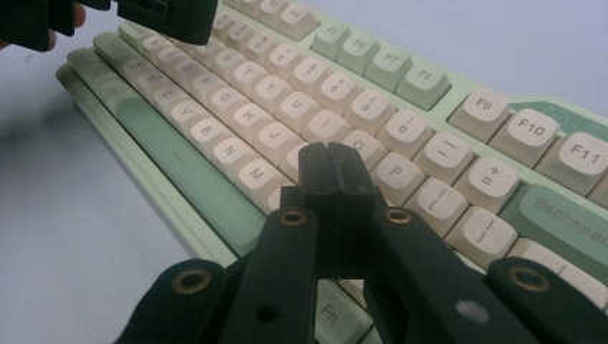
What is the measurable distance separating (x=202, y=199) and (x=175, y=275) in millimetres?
78

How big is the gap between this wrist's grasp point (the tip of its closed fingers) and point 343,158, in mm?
28

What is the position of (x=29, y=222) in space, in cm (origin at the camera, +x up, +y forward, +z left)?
(-2.7, 16.6, 14.7)

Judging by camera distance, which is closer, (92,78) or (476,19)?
(92,78)

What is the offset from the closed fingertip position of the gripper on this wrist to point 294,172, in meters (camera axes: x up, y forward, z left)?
(0.006, 0.019, 0.013)

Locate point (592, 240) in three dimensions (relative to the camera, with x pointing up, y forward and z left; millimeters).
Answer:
(-22, 98, -91)

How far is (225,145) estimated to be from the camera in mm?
142

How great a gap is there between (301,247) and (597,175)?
0.368 ft

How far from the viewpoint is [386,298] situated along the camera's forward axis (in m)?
0.068

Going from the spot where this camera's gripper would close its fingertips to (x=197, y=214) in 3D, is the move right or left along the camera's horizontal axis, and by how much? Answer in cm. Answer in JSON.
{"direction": "left", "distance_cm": 5.4}

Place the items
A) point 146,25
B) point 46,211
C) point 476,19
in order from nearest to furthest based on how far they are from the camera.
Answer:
1. point 146,25
2. point 46,211
3. point 476,19

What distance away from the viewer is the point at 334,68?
163 millimetres

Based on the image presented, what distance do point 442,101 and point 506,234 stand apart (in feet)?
0.217

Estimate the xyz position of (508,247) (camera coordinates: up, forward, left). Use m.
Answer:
(-0.026, 0.105, -0.069)

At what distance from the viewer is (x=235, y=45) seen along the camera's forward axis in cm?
18.0

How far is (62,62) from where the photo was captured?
24.1 centimetres

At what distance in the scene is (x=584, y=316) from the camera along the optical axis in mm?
47

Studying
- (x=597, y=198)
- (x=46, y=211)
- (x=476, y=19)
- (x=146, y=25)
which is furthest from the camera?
(x=476, y=19)

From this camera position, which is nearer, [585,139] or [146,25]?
[585,139]

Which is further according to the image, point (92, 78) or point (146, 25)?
point (92, 78)

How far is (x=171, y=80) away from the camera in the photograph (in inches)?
6.82

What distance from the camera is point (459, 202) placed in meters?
0.113

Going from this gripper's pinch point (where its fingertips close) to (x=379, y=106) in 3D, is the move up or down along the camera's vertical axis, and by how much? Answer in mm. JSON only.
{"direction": "up", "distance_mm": 35}

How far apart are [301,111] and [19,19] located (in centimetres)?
12.8

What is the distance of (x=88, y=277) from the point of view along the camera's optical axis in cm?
14.7

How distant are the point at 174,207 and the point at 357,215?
3.63 inches

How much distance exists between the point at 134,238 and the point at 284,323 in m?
0.138
